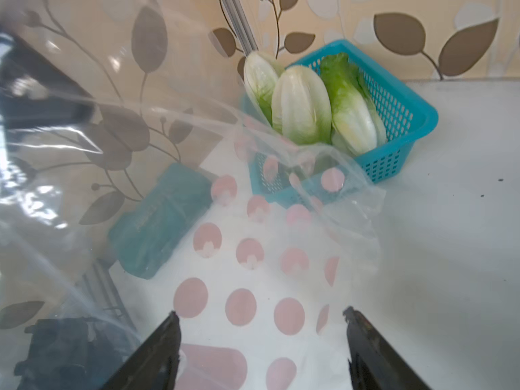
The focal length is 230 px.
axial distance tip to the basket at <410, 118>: 27.2 centimeters.
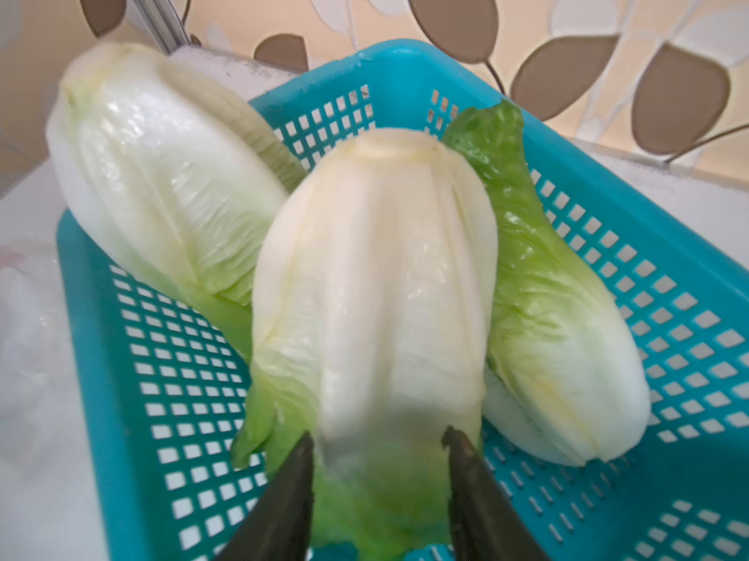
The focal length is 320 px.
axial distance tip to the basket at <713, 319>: 6.6 centimeters.
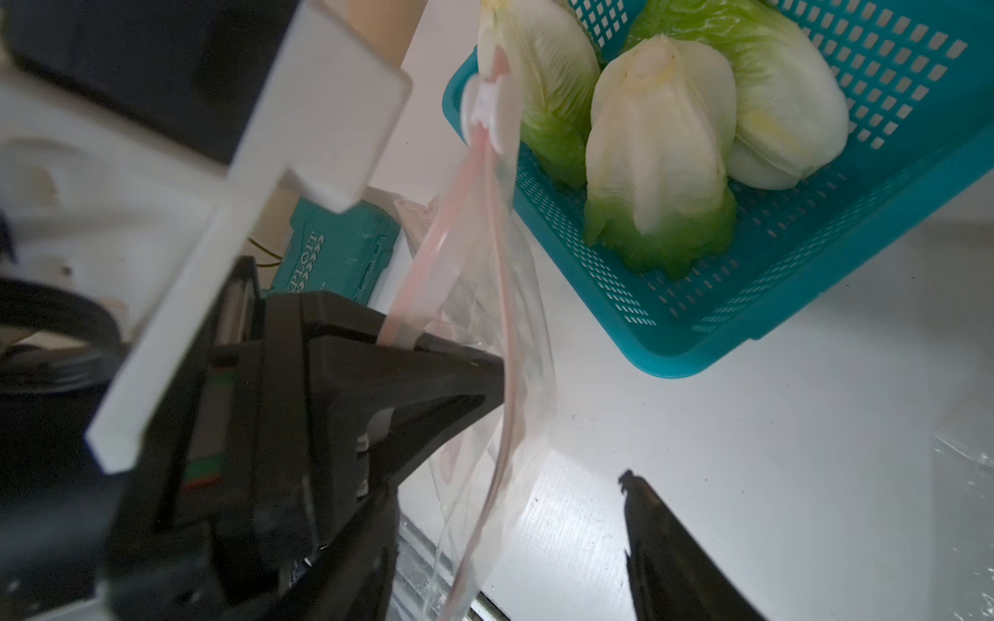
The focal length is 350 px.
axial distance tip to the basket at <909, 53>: 20.5 centimeters.
